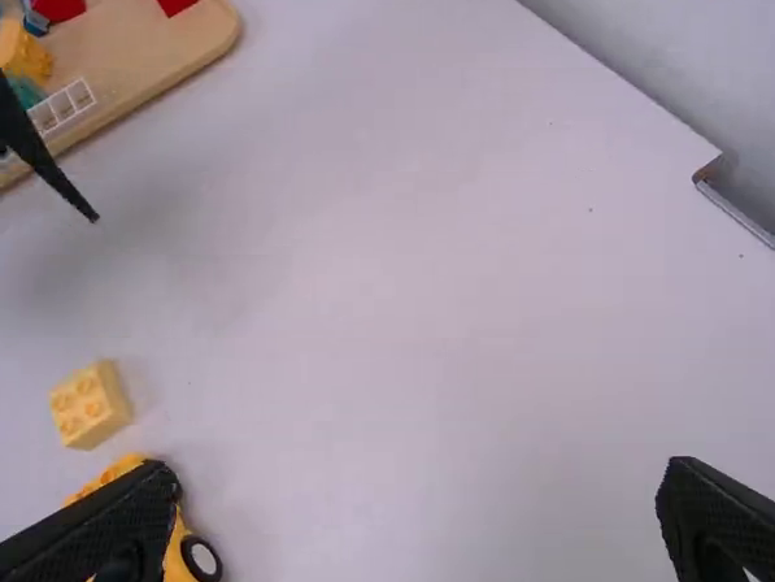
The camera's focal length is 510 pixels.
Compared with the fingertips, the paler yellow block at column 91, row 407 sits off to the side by 19 cm left.
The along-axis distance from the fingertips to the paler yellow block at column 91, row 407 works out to 16 cm.
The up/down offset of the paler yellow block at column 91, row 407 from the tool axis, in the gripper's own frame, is 11 cm down.
